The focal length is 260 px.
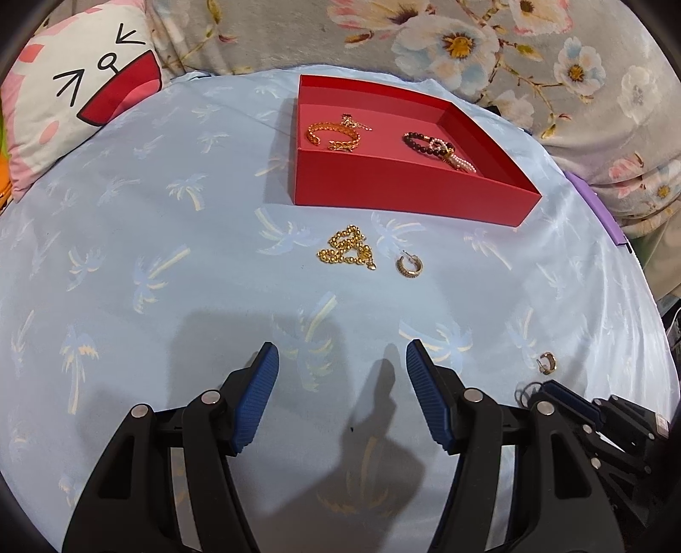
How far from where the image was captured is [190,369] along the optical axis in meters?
0.111

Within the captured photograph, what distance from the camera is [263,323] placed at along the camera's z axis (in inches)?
5.29

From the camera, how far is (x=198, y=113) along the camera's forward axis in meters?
0.264

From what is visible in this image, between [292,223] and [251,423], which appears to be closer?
[251,423]

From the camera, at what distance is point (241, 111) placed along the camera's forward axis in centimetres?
27.7

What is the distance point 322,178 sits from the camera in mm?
173

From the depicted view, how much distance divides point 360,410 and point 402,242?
0.394 ft

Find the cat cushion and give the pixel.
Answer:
(64, 106)

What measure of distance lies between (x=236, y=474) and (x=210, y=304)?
9.2cm

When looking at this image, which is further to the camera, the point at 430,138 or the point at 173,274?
the point at 430,138

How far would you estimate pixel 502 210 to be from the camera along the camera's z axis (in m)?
0.215

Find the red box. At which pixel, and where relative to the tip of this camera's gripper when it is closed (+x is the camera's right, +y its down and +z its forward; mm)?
[404, 187], offset (49, -102, 56)

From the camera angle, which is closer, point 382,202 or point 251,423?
point 251,423

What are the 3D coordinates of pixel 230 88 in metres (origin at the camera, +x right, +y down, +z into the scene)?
(-0.175, -0.297, 0.309)

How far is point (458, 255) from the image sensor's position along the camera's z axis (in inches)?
7.57

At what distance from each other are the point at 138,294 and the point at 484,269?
24.9cm

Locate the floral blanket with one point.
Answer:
[510, 51]

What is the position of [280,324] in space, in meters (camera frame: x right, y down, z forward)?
(-0.032, 0.026, 0.136)

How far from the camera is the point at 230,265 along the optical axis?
0.495 ft

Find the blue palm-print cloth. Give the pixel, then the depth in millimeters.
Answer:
(149, 255), 143 millimeters

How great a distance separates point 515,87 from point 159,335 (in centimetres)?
72.0
